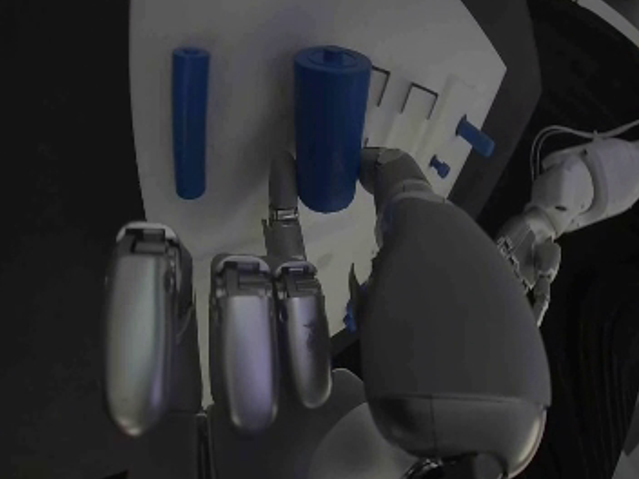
Operator: Looking at the short blue cylinder near <333, 82>, how wide is it in cm? Number only.
Robot: 2.9
